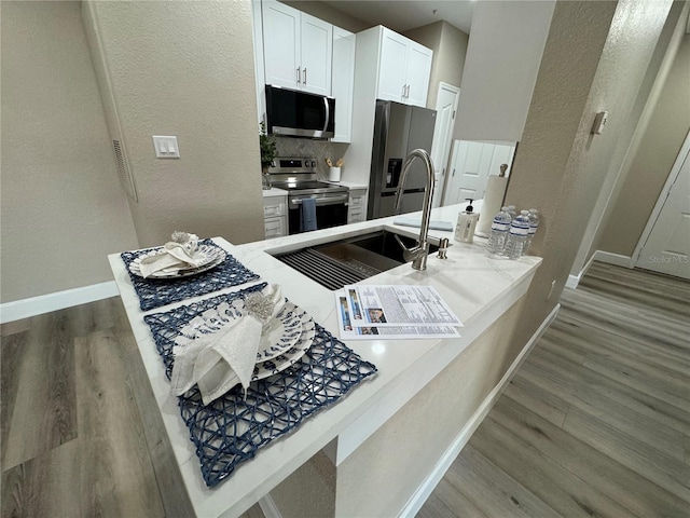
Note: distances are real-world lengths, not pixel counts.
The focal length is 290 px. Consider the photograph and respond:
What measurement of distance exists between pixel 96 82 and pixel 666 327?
4784 millimetres

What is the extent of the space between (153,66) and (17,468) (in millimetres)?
1908

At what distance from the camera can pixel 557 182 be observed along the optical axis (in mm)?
1211

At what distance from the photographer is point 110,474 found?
3.88 feet

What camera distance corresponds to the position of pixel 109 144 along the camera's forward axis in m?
2.12

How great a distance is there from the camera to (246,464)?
15.4 inches

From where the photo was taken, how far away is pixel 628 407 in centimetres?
163

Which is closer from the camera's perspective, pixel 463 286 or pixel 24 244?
pixel 463 286

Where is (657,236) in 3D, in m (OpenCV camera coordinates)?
(3.74, -0.26, 3.44)

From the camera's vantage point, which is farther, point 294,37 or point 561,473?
point 294,37

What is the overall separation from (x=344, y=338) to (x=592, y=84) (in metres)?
1.32

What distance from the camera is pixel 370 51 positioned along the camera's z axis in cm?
306

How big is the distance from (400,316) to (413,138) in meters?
3.28

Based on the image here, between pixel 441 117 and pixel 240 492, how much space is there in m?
4.53

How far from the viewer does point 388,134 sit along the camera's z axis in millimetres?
3195

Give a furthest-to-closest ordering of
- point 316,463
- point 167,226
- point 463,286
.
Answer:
point 167,226 > point 463,286 > point 316,463

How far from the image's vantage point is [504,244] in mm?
1268

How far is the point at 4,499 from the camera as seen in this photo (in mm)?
1076

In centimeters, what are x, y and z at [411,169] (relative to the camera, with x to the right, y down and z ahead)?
(86, -116, 374)

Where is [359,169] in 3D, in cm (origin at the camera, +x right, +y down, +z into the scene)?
(18, -108, 349)

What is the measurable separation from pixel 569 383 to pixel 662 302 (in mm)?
2063

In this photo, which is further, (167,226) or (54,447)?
(167,226)

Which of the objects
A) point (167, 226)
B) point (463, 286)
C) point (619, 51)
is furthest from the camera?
point (167, 226)
